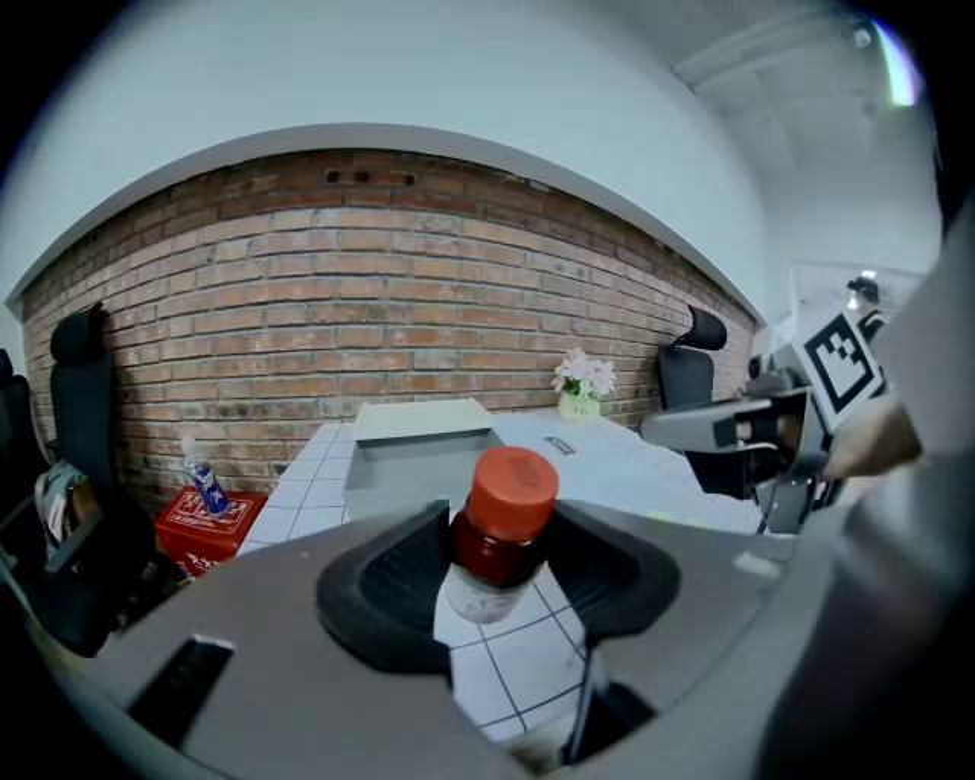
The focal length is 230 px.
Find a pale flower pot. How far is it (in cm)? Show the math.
Location: (573, 407)
Endpoints: (558, 404), (600, 411)
Size in the image = sqrt((600 - 558)**2 + (411 - 404)**2) = 43 px
Physical size ~ 12.7 cm
Depth = focal length * physical size / size in the image = 230 * 12.7 / 43 = 67.9 cm
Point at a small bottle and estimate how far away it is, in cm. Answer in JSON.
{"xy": [495, 535], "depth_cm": 7.5}
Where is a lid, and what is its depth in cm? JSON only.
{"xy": [515, 486], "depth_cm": 7.4}
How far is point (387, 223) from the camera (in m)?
0.46
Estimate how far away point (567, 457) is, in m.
0.46
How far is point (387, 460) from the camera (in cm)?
38.1
